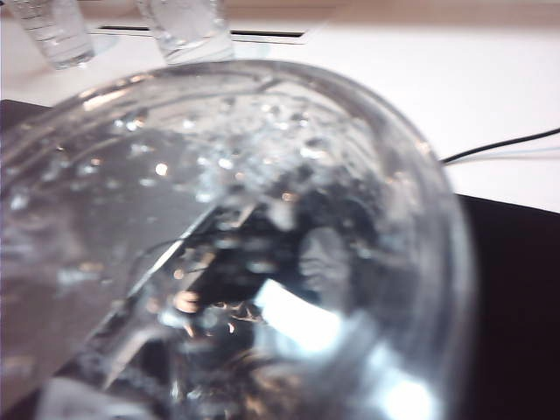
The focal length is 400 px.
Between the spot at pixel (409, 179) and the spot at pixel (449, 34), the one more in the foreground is the spot at pixel (409, 179).
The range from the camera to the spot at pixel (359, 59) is 14.8 inches.
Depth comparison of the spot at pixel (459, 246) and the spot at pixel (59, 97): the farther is the spot at pixel (59, 97).
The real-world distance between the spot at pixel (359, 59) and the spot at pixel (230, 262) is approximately 10.1 inches.
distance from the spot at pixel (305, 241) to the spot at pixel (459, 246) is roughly 3.0 inches
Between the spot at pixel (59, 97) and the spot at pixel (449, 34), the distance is 16.3 inches.
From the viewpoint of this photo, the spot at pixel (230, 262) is 8.3 inches away.
